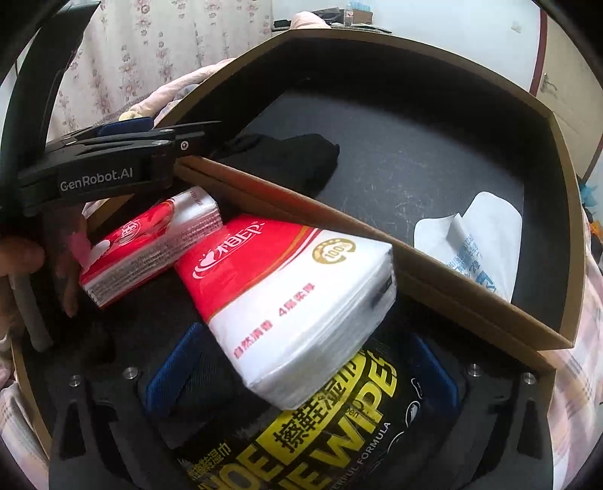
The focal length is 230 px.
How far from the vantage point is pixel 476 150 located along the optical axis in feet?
0.499

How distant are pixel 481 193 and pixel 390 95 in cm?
13.3

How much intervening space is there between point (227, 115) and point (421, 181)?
0.668ft

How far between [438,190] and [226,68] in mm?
230

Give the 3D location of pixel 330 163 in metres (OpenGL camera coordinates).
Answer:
(0.027, 0.076, -0.177)

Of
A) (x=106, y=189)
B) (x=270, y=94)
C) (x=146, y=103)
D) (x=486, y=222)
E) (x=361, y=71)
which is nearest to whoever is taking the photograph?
(x=106, y=189)

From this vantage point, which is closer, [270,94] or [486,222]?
[486,222]

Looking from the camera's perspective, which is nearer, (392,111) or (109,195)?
(109,195)

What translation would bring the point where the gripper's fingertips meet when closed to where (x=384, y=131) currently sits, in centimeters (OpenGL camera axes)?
(8.2, 15.7, -5.9)

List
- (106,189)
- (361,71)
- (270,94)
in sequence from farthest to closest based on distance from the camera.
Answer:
(270,94), (361,71), (106,189)

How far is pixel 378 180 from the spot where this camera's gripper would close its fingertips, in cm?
12.3

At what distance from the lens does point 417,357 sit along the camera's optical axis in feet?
0.286

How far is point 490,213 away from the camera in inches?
5.23

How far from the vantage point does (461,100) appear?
13.4 centimetres

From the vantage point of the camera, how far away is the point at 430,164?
16.4 centimetres

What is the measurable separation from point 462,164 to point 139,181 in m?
0.234

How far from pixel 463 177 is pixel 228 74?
243 millimetres

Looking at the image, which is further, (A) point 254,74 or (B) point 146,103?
(B) point 146,103

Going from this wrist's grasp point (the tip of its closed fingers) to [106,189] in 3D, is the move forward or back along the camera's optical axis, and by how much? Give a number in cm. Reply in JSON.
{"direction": "back", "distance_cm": 5.0}

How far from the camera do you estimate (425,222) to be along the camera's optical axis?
0.481 feet

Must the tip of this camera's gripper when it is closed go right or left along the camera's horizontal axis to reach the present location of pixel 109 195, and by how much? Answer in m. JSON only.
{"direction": "left", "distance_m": 0.092}

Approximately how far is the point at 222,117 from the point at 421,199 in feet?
0.686

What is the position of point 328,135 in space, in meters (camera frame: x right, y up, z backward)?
(0.030, 0.120, -0.205)

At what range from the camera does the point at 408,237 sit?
0.475 feet

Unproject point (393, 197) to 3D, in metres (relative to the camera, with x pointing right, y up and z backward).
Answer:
(0.071, 0.045, -0.161)

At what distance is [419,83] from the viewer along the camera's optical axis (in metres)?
0.150

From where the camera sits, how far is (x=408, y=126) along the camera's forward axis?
180 millimetres
